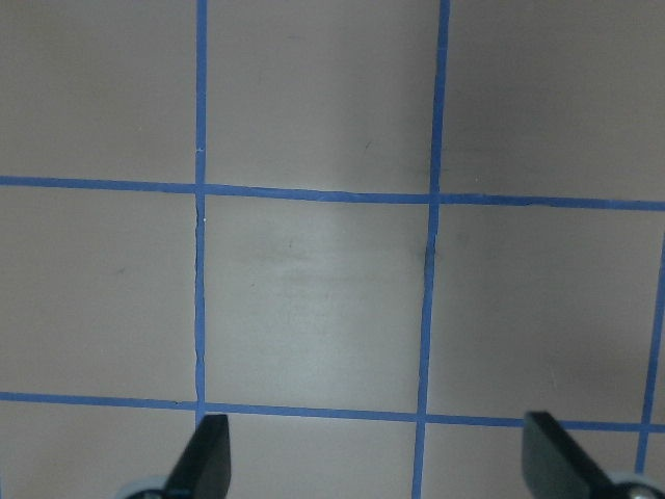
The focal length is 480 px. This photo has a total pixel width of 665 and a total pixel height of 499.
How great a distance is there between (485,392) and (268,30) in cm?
43.7

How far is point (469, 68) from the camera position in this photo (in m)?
0.48

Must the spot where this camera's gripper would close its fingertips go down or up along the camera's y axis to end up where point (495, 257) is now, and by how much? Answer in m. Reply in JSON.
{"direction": "up", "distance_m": 0.049}

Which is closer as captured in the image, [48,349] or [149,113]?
[149,113]

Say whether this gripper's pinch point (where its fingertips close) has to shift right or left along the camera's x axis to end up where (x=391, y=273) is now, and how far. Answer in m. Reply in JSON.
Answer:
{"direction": "right", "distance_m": 0.045}

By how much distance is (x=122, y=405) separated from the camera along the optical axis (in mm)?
530

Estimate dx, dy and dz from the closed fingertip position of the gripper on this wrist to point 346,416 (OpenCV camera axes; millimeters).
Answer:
(-2, 124, 363)

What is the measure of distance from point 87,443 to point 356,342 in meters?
0.32

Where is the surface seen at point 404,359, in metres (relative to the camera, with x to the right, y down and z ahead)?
(0.072, 0.118, 0.514)

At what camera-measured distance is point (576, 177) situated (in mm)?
486

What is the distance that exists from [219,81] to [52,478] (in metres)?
0.48

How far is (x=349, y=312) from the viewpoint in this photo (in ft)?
1.67

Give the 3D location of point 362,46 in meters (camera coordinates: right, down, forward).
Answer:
(0.025, -0.201, 0.476)

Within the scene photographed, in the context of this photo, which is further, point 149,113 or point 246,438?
point 246,438

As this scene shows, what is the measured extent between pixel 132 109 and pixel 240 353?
0.911ft

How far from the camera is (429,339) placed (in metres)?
0.51

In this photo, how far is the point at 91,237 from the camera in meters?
0.51

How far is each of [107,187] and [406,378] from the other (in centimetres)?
37.5

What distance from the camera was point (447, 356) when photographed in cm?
51.2

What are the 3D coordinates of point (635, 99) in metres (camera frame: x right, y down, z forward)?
(0.296, -0.148, 0.475)

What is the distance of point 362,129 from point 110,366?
0.37 m

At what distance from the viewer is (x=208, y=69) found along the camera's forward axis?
483 millimetres

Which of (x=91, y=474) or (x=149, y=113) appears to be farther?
(x=91, y=474)

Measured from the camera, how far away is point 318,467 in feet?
1.74

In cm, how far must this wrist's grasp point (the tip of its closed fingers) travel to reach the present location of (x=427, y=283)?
35.4
